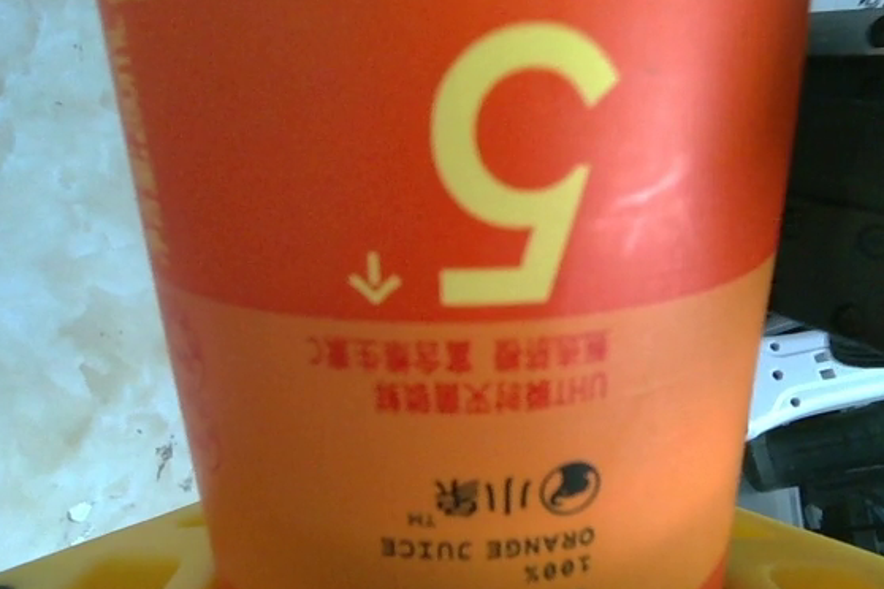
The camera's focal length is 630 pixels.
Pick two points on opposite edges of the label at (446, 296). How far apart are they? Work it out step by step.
Actual size ≈ 5.0 cm
Endpoints: (159, 296), (767, 296)
Size in the image = 767 − 159 = 608 px
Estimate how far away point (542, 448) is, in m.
0.04
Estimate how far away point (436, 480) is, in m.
0.04
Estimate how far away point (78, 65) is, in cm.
31.3
